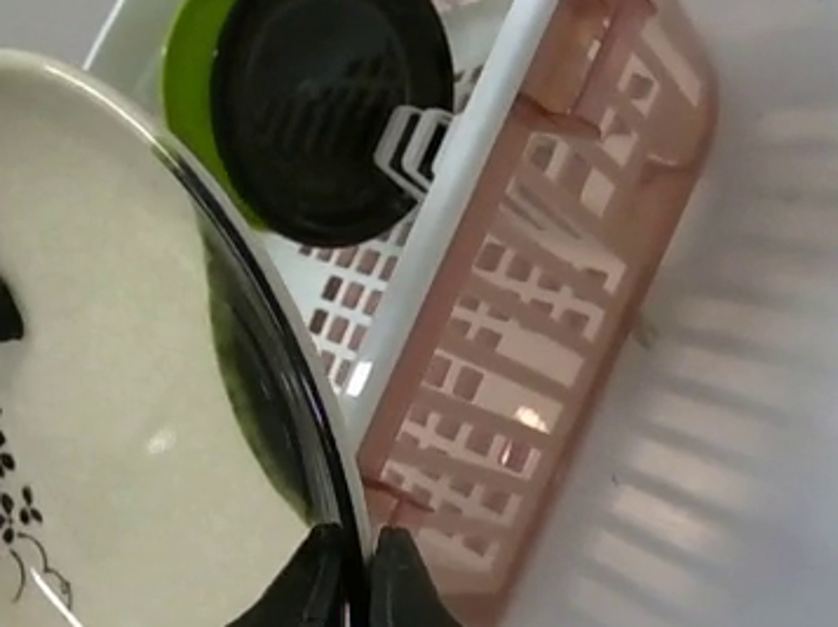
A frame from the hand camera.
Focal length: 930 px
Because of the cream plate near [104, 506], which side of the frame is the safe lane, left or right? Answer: right
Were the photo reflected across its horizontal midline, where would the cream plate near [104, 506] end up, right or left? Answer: left
